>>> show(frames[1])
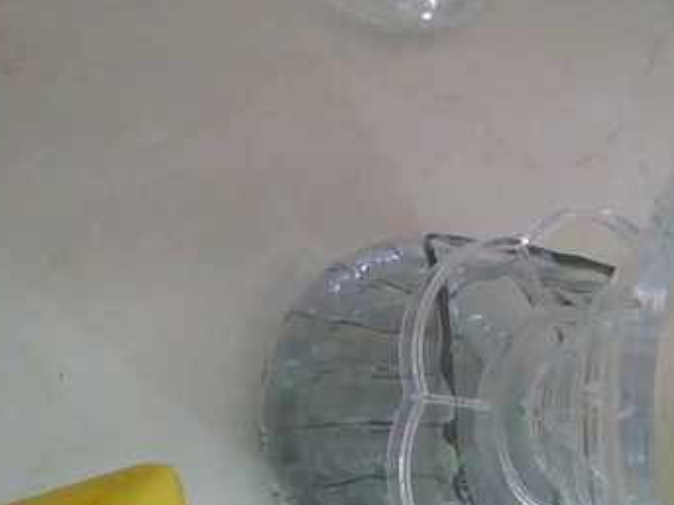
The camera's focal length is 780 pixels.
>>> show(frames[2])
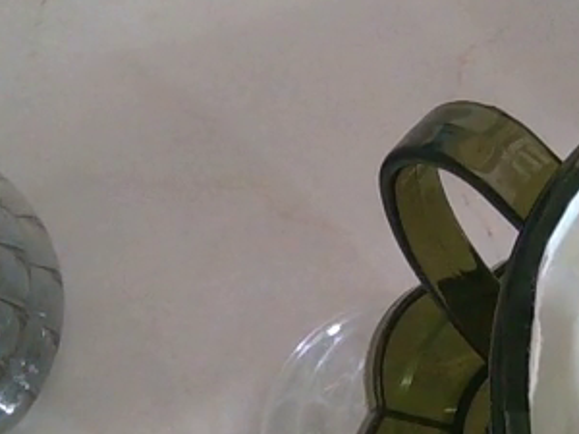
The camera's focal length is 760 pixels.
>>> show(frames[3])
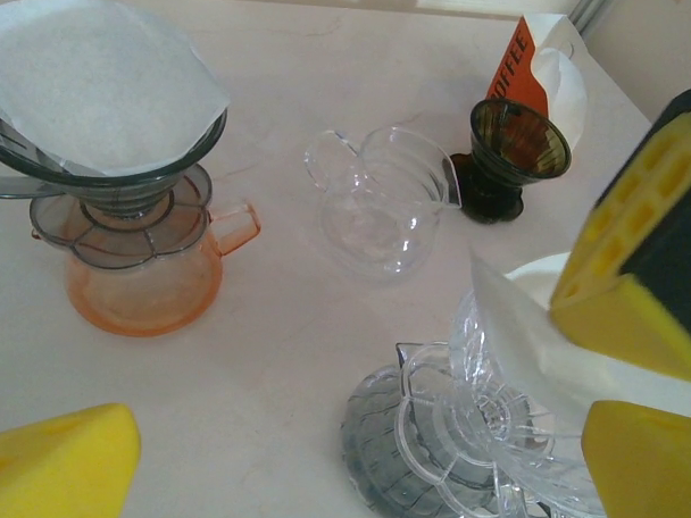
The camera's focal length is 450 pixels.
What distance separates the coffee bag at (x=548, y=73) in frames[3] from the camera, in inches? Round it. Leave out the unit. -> 18
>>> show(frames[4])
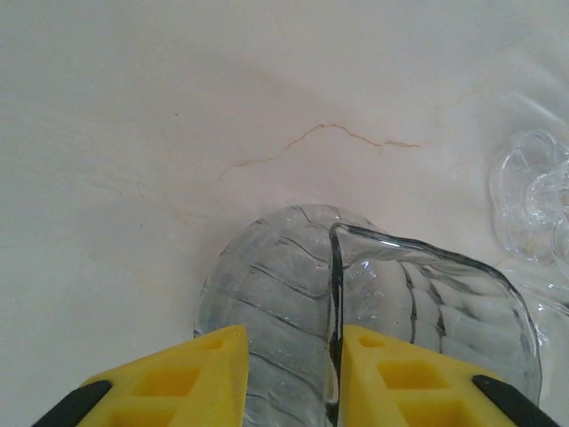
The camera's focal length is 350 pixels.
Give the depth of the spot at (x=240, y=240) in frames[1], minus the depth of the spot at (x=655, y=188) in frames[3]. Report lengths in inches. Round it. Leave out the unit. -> 6
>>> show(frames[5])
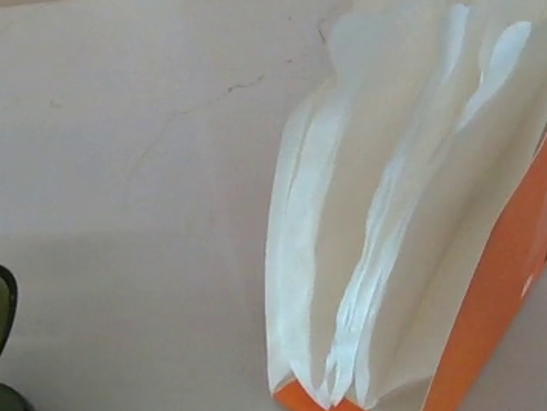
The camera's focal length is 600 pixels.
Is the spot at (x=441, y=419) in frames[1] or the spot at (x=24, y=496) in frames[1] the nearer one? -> spot at (x=441, y=419) in frames[1]
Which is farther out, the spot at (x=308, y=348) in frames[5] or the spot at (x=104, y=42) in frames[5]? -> spot at (x=104, y=42) in frames[5]
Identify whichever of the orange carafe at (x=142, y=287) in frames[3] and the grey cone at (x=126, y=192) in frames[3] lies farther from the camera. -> orange carafe
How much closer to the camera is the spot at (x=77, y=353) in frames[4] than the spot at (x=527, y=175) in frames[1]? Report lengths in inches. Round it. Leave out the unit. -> 6
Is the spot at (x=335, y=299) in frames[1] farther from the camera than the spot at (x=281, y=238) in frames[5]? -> Yes.
